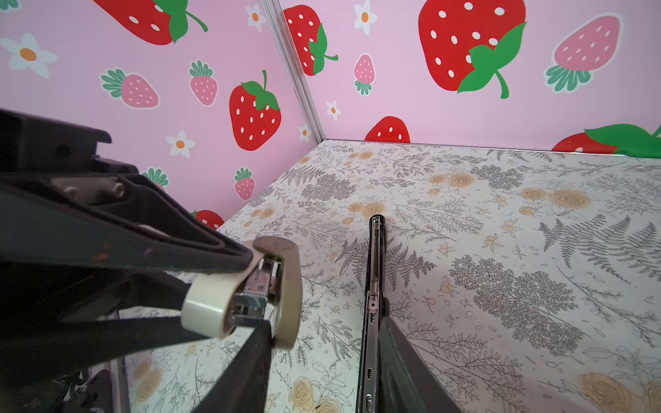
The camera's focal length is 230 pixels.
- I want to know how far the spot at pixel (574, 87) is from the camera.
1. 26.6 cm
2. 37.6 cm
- 2. 37.6 cm
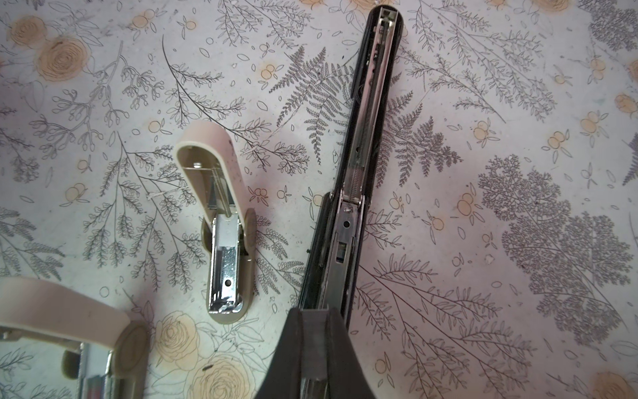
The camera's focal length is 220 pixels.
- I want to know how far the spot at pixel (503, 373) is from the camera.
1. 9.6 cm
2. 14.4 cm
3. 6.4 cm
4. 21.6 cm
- 2. 14.4 cm
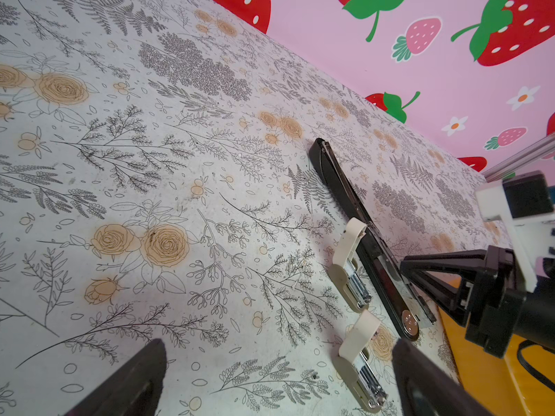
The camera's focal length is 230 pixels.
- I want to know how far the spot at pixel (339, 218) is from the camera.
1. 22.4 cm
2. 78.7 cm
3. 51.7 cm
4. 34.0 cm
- 4. 34.0 cm
